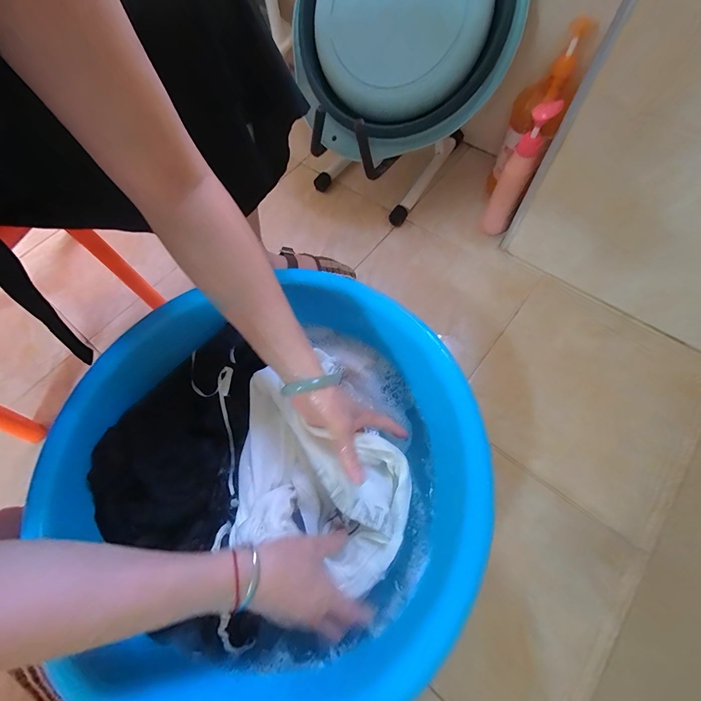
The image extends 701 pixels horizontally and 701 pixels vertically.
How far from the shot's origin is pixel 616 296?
66.7 cm

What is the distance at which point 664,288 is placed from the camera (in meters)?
0.59

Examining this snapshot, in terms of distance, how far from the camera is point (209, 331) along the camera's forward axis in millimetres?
495

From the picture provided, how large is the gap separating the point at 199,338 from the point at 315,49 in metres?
0.53

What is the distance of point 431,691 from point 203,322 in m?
0.56

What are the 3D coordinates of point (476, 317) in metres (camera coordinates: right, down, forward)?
(0.233, -0.062, 0.636)

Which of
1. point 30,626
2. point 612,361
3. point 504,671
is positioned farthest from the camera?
point 612,361

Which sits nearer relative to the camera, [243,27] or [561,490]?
[243,27]

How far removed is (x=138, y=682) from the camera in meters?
0.32

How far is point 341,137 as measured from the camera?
2.087 ft

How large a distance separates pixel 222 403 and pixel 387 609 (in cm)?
30.4

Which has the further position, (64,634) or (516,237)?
(516,237)

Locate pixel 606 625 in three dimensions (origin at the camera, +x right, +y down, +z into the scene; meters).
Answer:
(0.324, 0.346, 0.435)

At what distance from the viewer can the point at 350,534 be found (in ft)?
1.37

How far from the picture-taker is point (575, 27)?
49.6 centimetres

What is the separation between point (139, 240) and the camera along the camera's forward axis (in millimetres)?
682

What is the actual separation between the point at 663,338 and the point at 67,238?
1180mm

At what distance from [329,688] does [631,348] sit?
2.138ft

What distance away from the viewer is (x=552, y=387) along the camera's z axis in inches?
22.48

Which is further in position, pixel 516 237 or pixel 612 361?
pixel 516 237

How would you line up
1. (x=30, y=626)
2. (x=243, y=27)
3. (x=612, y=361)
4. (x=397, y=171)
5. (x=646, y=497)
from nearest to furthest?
(x=30, y=626)
(x=243, y=27)
(x=646, y=497)
(x=612, y=361)
(x=397, y=171)

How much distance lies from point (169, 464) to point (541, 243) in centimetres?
68.6

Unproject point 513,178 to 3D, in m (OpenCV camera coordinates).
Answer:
(0.284, -0.300, 0.601)
